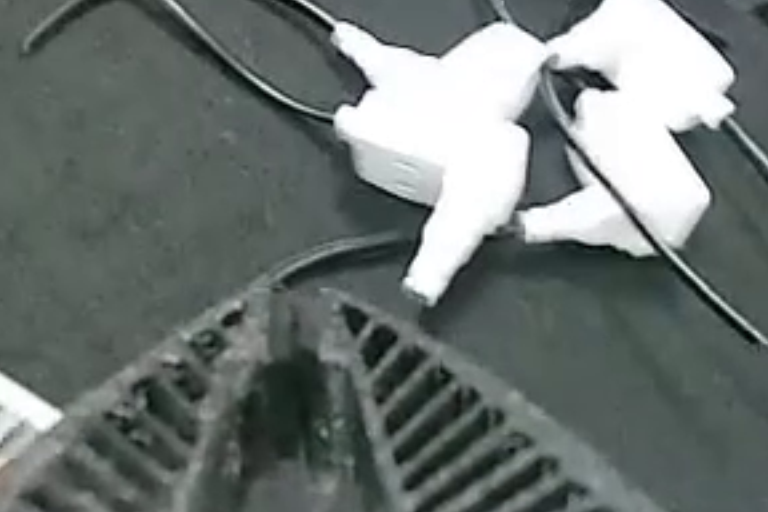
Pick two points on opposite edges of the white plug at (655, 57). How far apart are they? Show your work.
Real size ≈ 5.9 cm
Endpoints: (587, 18), (732, 102)
Apparent size = √((732 − 587)² + (102 − 18)²) = 168 px
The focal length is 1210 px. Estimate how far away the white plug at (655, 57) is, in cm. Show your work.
Depth = focal length × real size ÷ apparent size = 1210 × 5.9 ÷ 168 = 42.5 cm
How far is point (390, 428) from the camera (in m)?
0.10
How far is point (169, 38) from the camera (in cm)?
38.9
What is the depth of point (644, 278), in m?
0.39
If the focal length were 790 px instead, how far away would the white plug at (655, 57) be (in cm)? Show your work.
Depth = focal length × real size ÷ apparent size = 790 × 5.9 ÷ 168 = 27.7 cm
